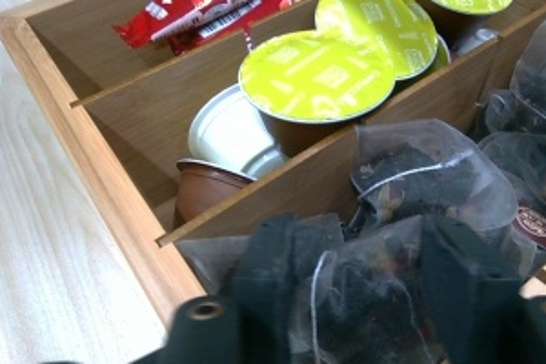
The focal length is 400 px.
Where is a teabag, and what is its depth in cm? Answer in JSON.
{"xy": [424, 171], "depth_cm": 12.8}
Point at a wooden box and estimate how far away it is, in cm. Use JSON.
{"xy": [121, 95], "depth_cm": 14.2}
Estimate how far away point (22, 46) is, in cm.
15.5
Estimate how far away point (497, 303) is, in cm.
6.9
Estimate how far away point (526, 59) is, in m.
0.15
